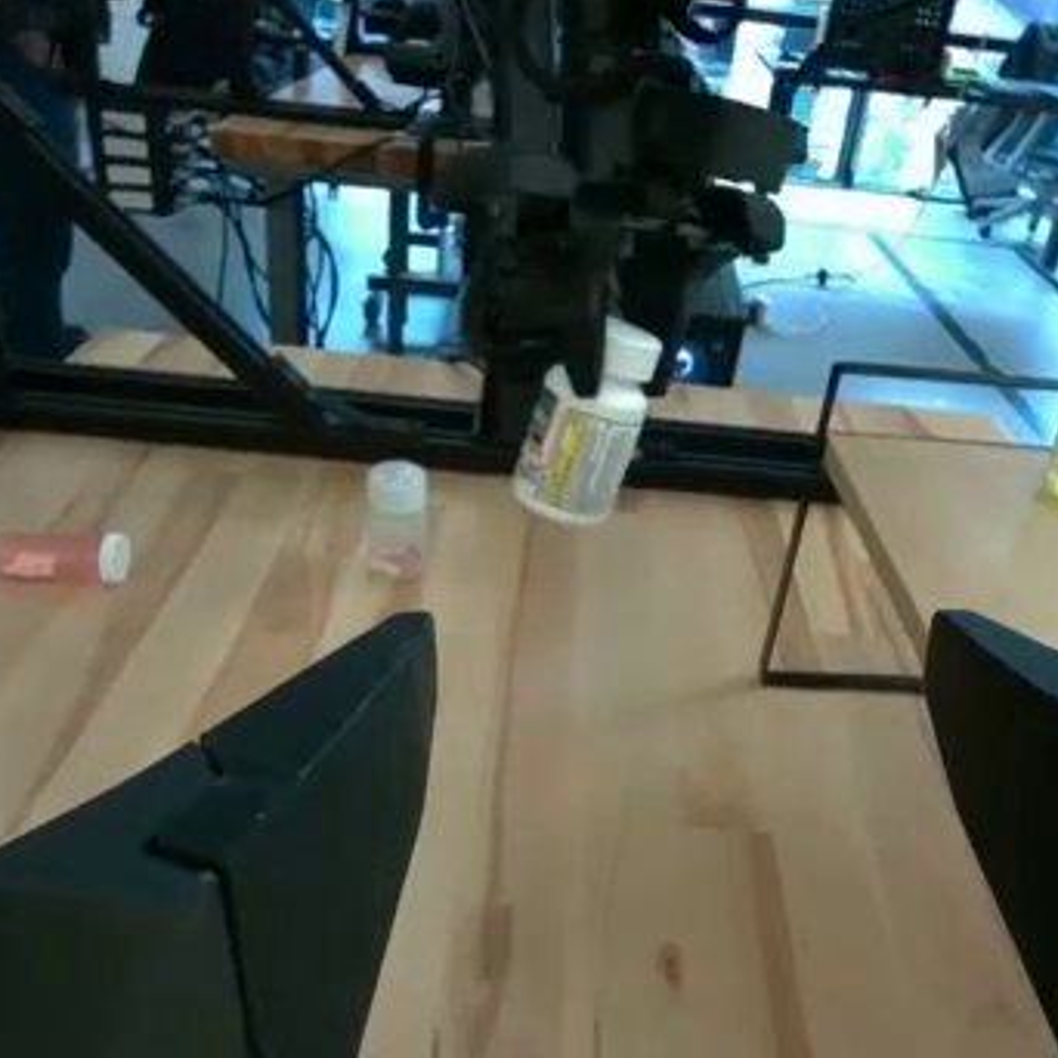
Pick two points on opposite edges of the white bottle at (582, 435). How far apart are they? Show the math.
Real span ~ 9.5 cm
Edges: (555, 517), (621, 320)
Apparent span = sqrt((621 - 555)**2 + (517 - 320)**2) = 208 px
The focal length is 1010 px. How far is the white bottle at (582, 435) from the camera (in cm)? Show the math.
Distance from the camera = focal length * real span / apparent span = 1010 * 9.5 / 208 = 46.1 cm
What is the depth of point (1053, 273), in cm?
418.1
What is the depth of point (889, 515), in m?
0.39
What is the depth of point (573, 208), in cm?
40.8
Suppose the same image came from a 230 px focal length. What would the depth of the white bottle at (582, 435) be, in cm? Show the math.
Distance from the camera = focal length * real span / apparent span = 230 * 9.5 / 208 = 10.5 cm
